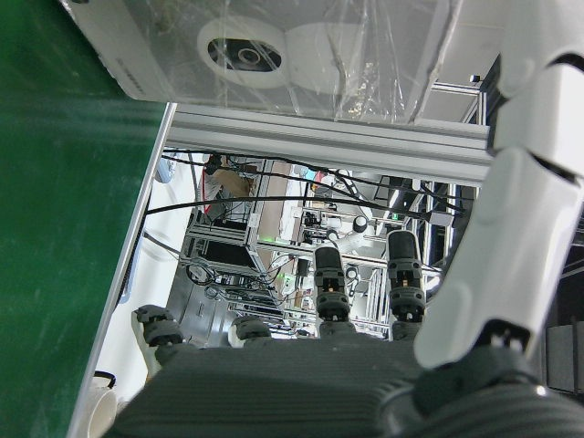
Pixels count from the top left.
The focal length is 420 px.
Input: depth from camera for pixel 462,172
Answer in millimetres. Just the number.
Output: 445
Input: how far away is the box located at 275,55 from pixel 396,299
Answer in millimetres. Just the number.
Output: 139
